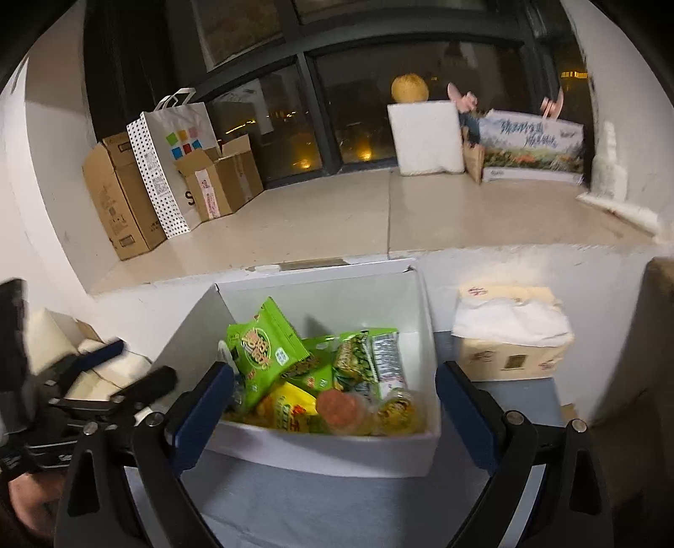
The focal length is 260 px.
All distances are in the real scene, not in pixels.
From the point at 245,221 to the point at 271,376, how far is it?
418 millimetres

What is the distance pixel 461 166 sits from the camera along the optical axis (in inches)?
19.82

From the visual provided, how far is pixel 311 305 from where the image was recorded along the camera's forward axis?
1.132ft

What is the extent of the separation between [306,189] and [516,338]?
610mm

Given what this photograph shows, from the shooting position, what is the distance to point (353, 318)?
0.346m

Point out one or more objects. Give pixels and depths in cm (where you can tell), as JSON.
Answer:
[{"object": "dotted paper bag", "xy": [169, 160], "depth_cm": 55.6}, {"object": "round reddish snack", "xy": [339, 409], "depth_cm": 22.8}, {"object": "wrapped tissue pack", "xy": [510, 333], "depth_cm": 20.6}, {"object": "white open box", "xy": [329, 455], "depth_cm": 16.5}, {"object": "silver-white bar", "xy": [388, 363], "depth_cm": 30.0}, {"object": "printed carton", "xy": [535, 148]}]

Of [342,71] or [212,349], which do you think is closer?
[212,349]

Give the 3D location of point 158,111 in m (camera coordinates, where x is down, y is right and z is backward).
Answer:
(-0.514, -0.496, -0.476)

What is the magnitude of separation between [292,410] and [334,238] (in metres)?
0.231

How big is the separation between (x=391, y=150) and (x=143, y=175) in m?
0.750

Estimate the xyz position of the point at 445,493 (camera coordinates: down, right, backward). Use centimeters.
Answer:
(19.0, 10.7, -17.1)

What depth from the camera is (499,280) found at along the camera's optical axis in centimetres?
26.8

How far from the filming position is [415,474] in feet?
0.612

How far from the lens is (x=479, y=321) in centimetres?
22.3

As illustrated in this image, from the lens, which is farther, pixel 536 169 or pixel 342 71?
pixel 342 71

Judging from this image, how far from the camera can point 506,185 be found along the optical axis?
0.407 meters

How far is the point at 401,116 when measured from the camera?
47.1 centimetres

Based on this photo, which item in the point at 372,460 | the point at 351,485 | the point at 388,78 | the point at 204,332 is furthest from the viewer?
the point at 388,78
